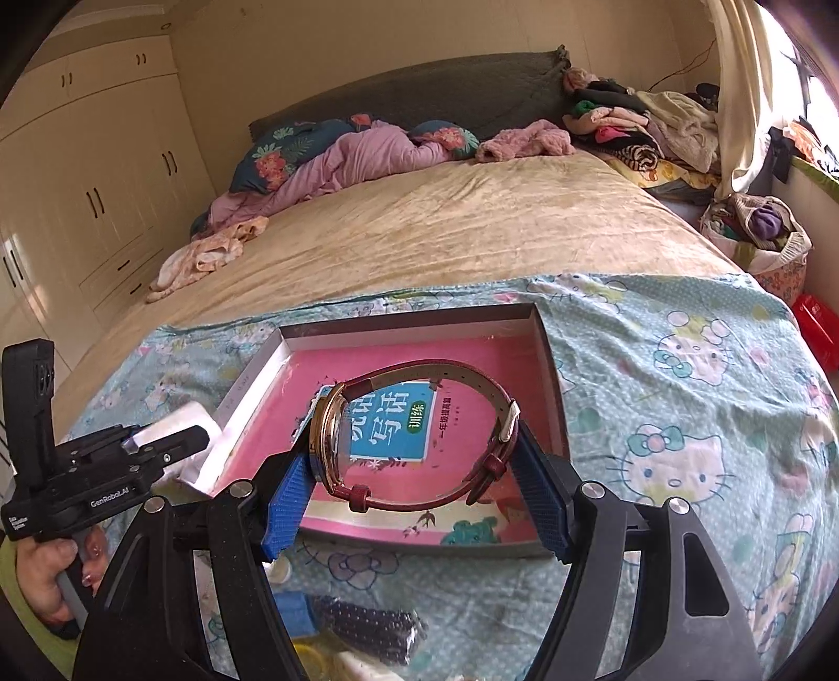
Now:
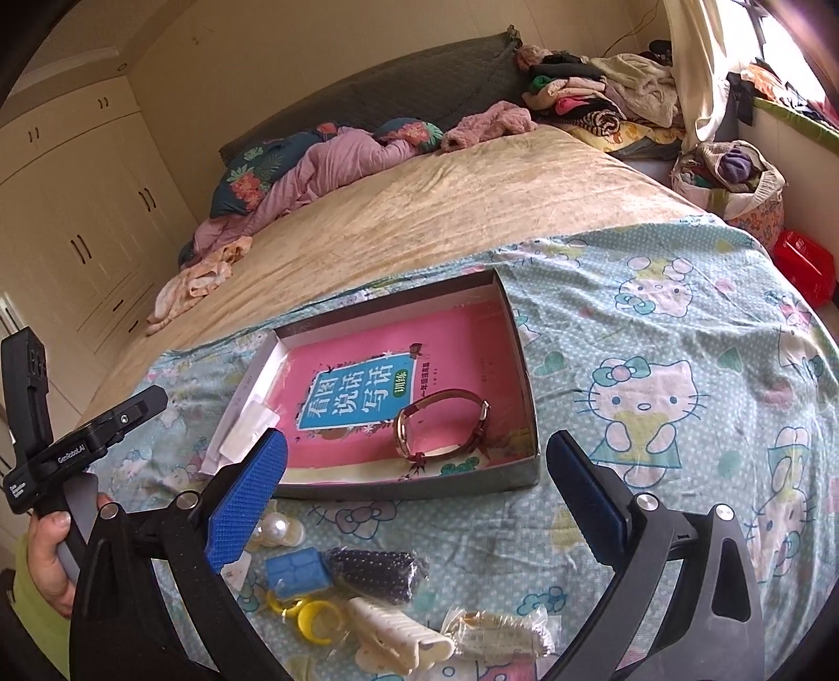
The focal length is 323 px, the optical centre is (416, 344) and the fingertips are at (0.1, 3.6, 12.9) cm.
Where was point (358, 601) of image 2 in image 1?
[348, 656]
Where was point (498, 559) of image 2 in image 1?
[506, 629]
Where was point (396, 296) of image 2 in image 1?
[420, 315]
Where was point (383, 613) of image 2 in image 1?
[375, 672]
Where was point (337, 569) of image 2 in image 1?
[327, 621]
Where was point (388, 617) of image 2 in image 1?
[379, 677]
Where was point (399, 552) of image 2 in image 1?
[399, 612]
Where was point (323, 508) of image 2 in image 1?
[314, 548]
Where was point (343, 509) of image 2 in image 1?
[337, 554]
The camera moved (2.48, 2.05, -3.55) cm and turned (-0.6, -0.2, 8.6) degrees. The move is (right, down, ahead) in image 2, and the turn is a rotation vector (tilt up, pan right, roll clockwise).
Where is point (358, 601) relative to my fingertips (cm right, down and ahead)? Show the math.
Match in image 1: (348, 656)
Lens distortion: too large to triangulate
Depth ≈ 15.4 cm
Right of the camera ≈ -3.7 cm
Down from the camera ≈ 16.4 cm
Offset = (right, down, depth) - fingertips = (-3.7, 16.4, 15.4) - (0.1, 3.6, 12.9) = (-3.8, 12.8, 2.5) cm
Is that point where the fingertips would close? no
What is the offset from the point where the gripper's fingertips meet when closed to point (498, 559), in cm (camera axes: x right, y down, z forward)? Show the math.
Match in image 1: (506, 629)
Lens distortion: too large to triangulate
Depth ≈ 16.3 cm
Right of the camera ≈ 5.1 cm
Down from the camera ≈ 13.4 cm
Offset = (right, down, depth) - fingertips = (5.1, 13.4, 16.3) - (0.1, 3.6, 12.9) = (5.0, 9.8, 3.4) cm
Is that point where the fingertips would close? no
